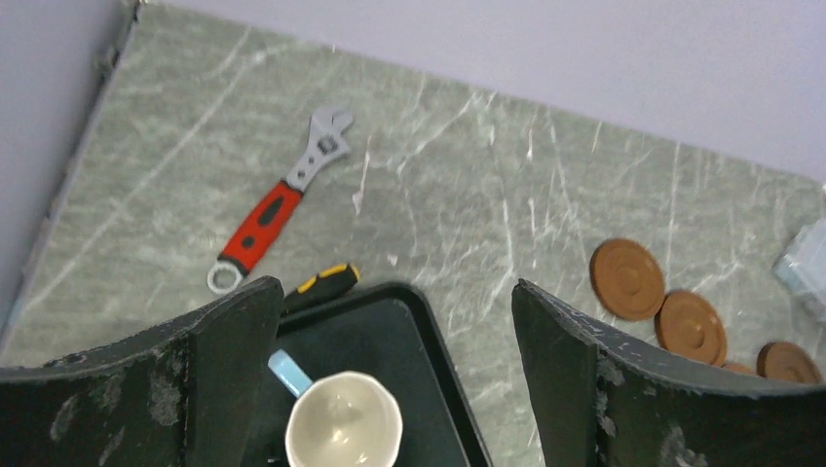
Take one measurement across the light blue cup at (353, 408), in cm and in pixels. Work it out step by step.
True size: about 7.7 cm
Edge pixels: (292, 408), (399, 408)
Size in pixels = 399 - 292 = 107 px
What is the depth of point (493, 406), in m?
0.451
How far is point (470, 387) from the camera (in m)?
0.450
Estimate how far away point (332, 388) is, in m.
0.321
